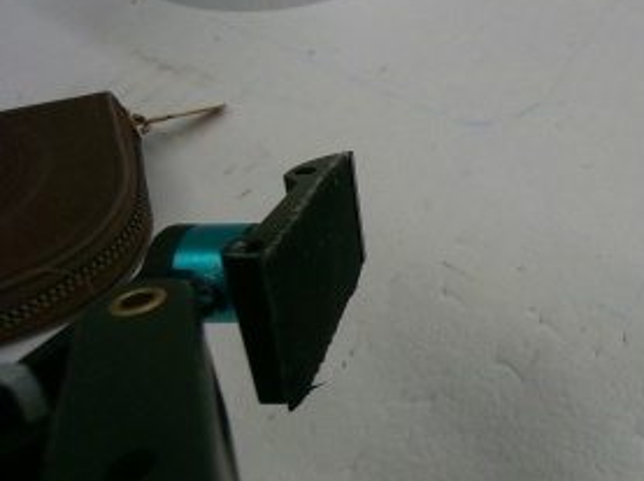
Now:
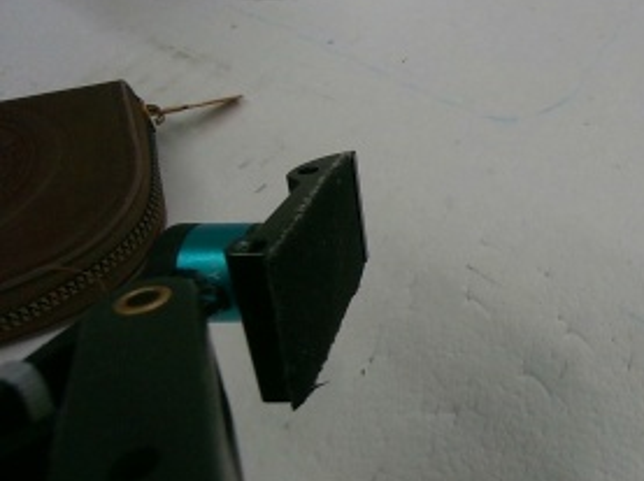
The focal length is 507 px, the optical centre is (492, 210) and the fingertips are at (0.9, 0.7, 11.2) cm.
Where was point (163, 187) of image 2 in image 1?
[149, 193]
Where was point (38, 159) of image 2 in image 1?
[27, 167]
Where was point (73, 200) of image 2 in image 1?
[62, 206]
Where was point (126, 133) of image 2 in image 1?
[113, 142]
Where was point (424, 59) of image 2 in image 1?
[402, 67]
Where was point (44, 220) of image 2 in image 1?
[34, 225]
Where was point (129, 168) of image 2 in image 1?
[116, 175]
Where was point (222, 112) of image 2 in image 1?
[206, 121]
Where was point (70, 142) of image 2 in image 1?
[58, 151]
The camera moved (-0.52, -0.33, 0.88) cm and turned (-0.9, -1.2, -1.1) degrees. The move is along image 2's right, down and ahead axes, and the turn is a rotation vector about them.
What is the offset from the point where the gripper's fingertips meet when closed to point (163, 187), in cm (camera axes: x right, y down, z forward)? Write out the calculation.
Match in image 1: (149, 193)
Lens distortion: small
Corrected for the turn = (149, 193) rotated by (0.9, 1.2, 1.1) degrees = (164, 179)
Disparity in y = 179 - 187 = -8 px, too small to triangulate
Depth by eye ≈ 18.4 cm
Right of the camera = (x - centre x) × depth / focal length = (163 - 492) × 18.4 / 507 = -11.9 cm
Down from the camera = (y - centre y) × depth / focal length = (187 - 210) × 18.4 / 507 = -0.8 cm
From the fingertips = (right, down, depth) - fingertips = (-11.9, -0.8, 18.4) - (0.9, 0.7, 11.2) = (-12.8, -1.5, 7.2) cm
Between the fingers? no
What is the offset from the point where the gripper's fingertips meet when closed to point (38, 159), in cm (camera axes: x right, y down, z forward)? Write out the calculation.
Match in image 1: (27, 167)
Lens distortion: small
Corrected for the turn = (27, 167) rotated by (0.9, 1.2, 1.1) degrees = (46, 151)
Disparity in x = 46 - 38 = 8 px, too small to triangulate
Depth by eye ≈ 15.7 cm
Right of the camera = (x - centre x) × depth / focal length = (38 - 492) × 15.7 / 507 = -14.1 cm
Down from the camera = (y - centre y) × depth / focal length = (159 - 210) × 15.7 / 507 = -1.6 cm
From the fingertips = (right, down, depth) - fingertips = (-14.1, -1.6, 15.7) - (0.9, 0.7, 11.2) = (-15.0, -2.3, 4.5) cm
Between the fingers? no
